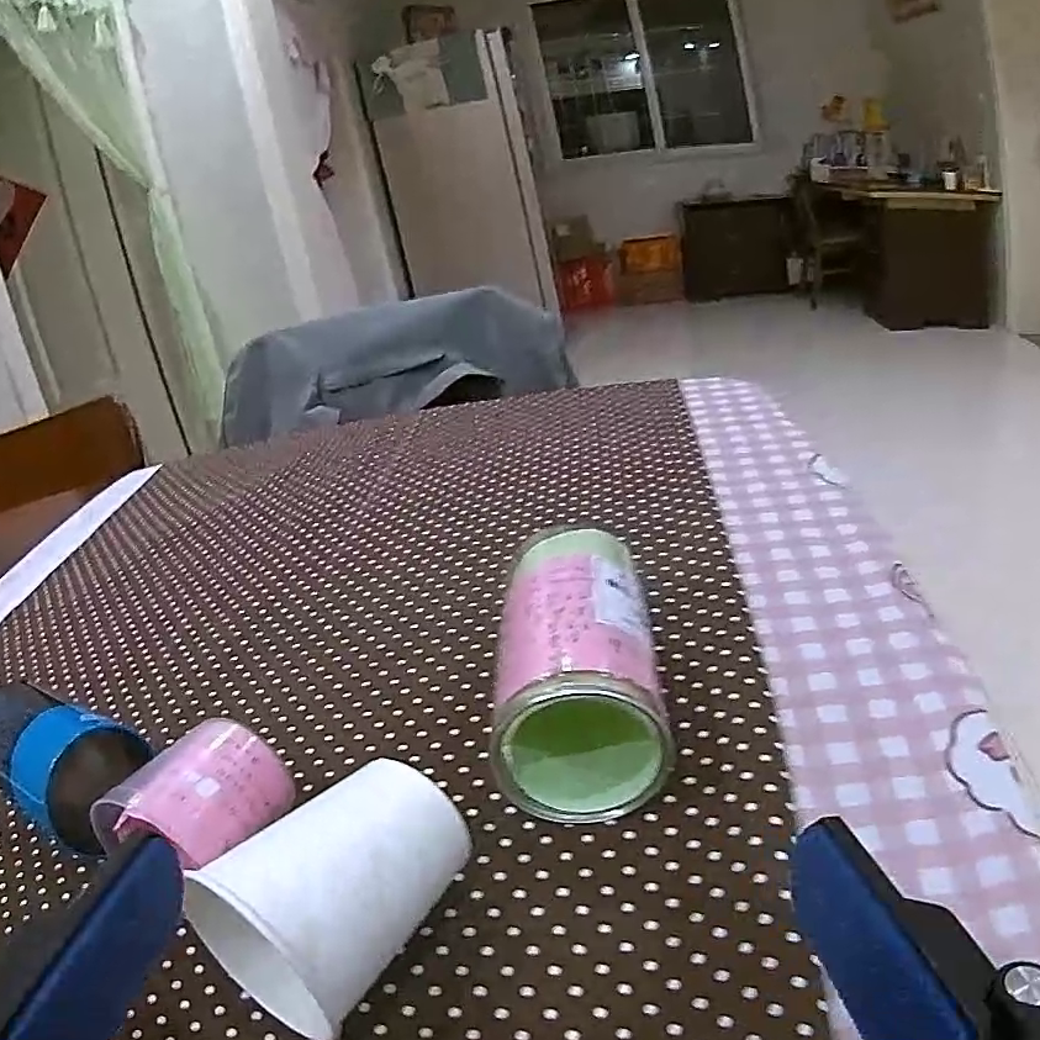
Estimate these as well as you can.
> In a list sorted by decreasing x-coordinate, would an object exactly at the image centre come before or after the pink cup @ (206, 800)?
before
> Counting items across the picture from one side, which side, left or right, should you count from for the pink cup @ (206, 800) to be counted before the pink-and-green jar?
left
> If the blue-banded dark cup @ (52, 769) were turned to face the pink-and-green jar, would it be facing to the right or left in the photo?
right
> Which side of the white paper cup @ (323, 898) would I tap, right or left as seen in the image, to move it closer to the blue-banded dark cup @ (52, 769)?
right
